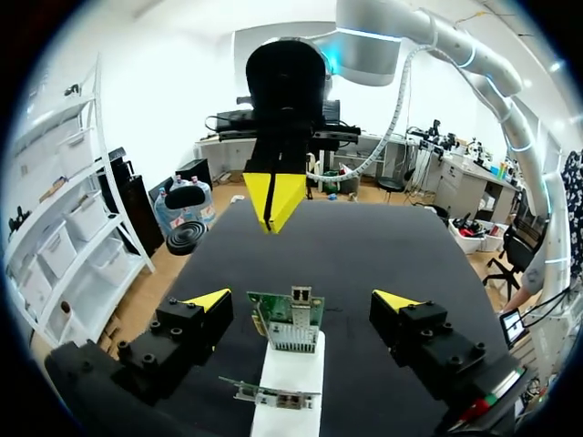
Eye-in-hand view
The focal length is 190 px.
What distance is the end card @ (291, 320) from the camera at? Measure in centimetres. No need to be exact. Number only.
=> 16
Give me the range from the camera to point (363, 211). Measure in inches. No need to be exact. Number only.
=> 21
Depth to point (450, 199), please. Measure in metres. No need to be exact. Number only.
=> 1.46
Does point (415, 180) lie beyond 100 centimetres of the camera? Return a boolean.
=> True
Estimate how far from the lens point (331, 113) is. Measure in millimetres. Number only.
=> 2261
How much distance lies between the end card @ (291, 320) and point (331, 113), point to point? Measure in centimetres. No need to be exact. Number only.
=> 265
